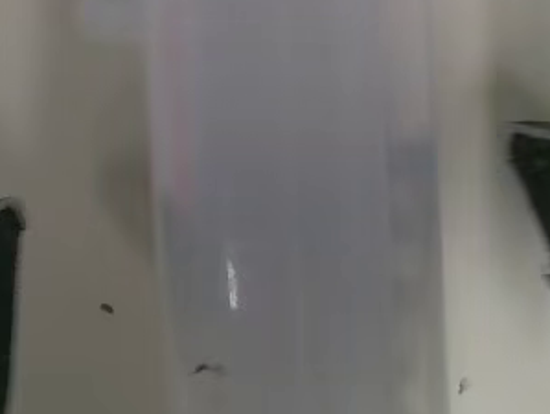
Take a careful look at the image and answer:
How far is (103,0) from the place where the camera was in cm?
10.5

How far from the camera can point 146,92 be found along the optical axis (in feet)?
0.357

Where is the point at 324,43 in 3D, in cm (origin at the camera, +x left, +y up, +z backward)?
(-0.6, 1.8, -8.2)

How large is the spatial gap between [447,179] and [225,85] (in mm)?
41

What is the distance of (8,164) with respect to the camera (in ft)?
0.361

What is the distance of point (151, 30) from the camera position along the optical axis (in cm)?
8.6

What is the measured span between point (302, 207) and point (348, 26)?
0.021m

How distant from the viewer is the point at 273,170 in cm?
8.4

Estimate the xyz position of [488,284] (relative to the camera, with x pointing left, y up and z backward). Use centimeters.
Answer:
(-2.9, -1.1, -10.6)

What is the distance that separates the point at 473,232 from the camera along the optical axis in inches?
4.24

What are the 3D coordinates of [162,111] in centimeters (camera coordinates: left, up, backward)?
(1.4, 1.2, -8.8)

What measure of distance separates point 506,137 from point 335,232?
38mm

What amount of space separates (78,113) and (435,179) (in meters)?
0.054

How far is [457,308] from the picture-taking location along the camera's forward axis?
0.347ft

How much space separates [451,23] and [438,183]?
2.3 cm

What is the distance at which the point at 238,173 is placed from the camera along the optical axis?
0.084 metres

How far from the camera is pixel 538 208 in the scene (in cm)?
10.2

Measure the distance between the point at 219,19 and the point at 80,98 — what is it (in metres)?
0.038
